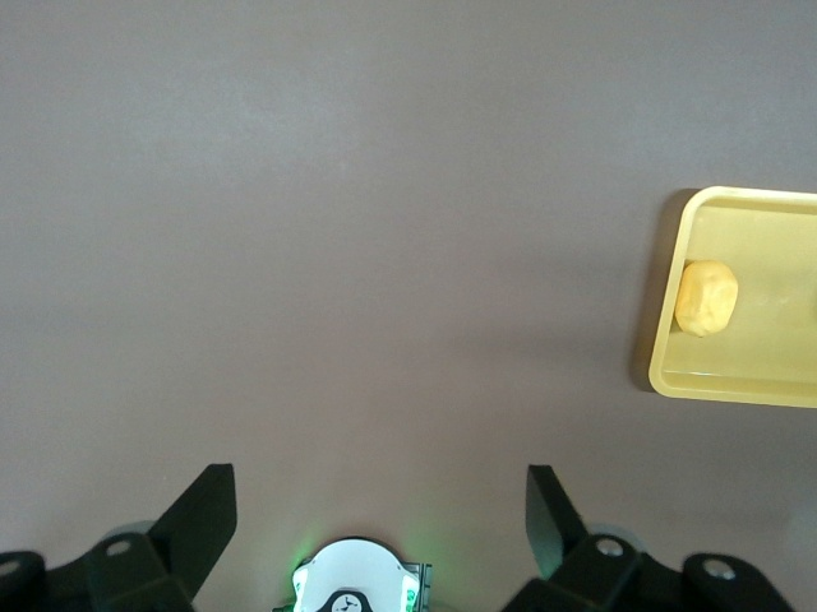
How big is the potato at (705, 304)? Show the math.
True size ≈ 8.7 cm
Edges: (698, 335), (715, 262)
Size in the image = √((715 − 698)² + (335 − 262)²) = 75 px
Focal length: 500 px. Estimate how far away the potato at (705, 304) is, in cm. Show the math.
Depth = focal length × true size ÷ size in the image = 500 × 8.7 ÷ 75 = 58.0 cm
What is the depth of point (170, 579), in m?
0.088
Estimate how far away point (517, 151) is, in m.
0.573
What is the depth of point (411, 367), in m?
0.642
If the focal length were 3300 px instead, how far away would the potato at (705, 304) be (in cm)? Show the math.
Depth = focal length × true size ÷ size in the image = 3300 × 8.7 ÷ 75 = 382.8 cm
